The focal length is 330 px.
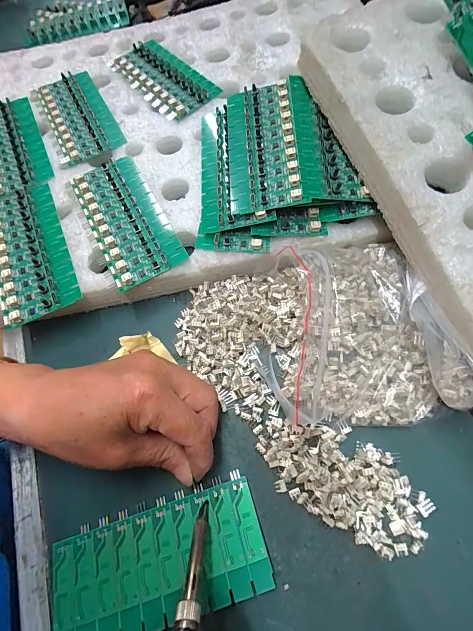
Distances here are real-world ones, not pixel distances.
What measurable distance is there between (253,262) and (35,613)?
285 mm

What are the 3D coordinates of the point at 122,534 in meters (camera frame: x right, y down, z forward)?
(-0.078, 0.149, 0.230)

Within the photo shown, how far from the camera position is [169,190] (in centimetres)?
30.3

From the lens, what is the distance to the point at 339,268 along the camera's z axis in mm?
277

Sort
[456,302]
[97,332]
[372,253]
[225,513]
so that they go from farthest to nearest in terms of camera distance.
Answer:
[97,332] > [372,253] > [225,513] > [456,302]

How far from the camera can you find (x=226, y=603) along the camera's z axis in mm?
205

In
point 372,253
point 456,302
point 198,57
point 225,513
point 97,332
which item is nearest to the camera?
point 456,302

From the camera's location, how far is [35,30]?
1.438 feet

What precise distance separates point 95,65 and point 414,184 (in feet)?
1.29

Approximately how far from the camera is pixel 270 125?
284 millimetres

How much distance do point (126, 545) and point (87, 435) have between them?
9.3cm

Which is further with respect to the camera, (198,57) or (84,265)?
(198,57)

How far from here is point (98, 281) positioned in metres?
0.27

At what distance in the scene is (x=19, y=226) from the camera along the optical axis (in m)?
0.30

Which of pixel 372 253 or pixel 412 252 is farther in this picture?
pixel 372 253

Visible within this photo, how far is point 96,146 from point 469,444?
0.41m

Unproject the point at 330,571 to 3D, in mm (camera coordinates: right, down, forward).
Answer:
(60, 163, 217)

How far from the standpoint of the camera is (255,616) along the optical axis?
211mm

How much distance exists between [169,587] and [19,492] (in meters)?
0.13

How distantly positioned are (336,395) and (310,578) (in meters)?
0.12

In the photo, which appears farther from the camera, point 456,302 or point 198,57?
point 198,57

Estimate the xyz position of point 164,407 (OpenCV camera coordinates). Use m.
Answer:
(-0.042, 0.054, 0.196)

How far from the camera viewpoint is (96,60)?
0.39m
